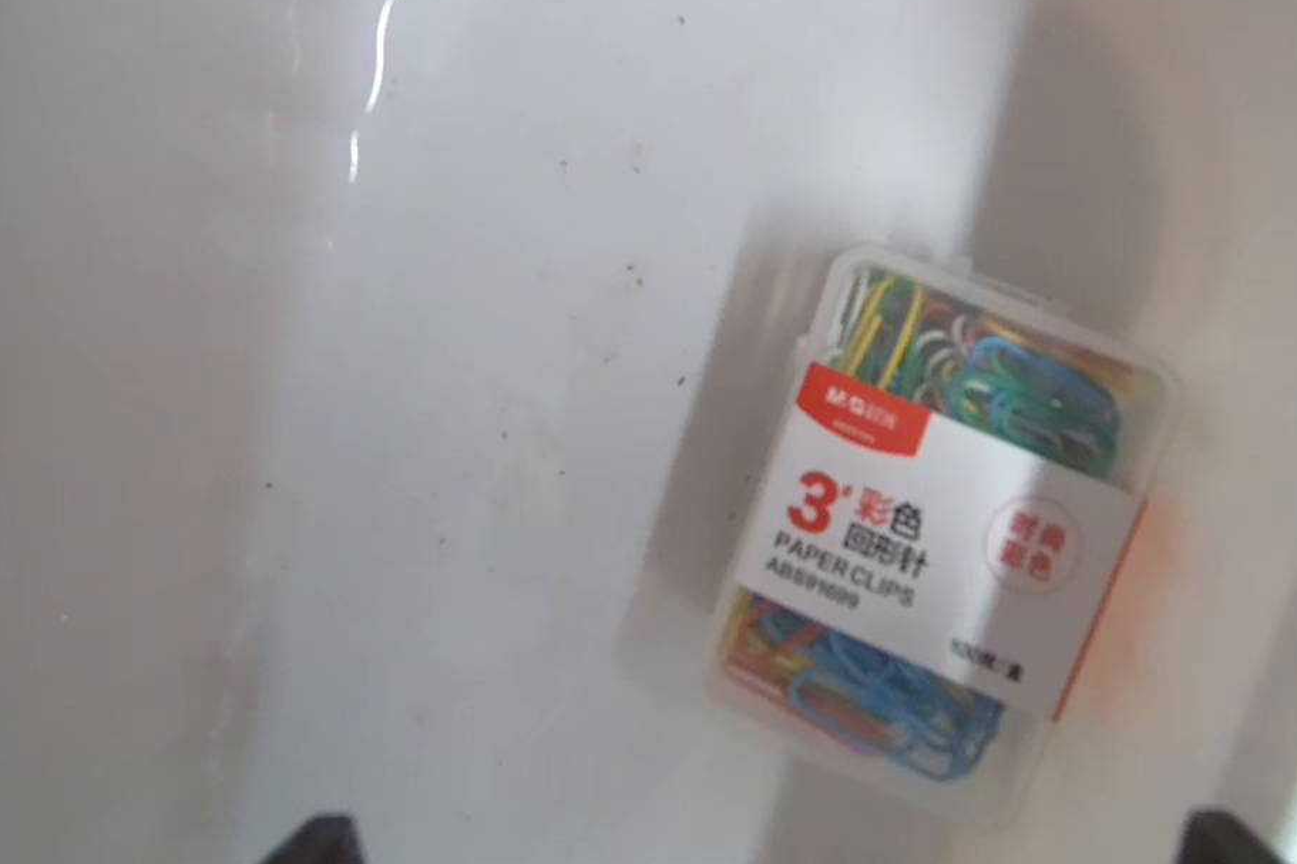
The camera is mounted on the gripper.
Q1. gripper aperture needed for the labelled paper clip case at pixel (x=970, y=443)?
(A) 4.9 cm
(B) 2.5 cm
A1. (A)

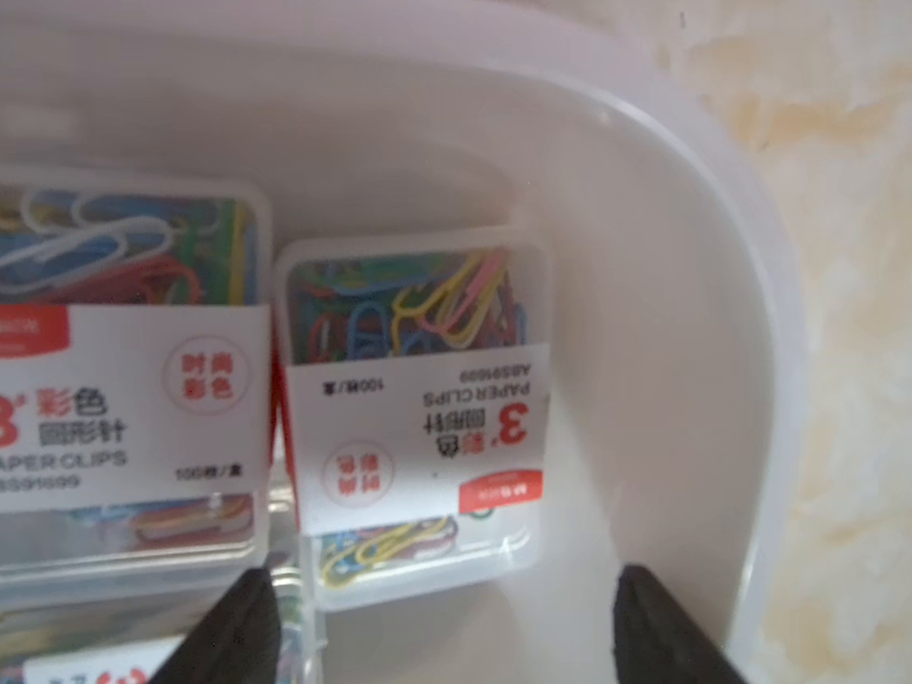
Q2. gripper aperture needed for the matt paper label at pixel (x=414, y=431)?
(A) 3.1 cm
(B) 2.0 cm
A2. (A)

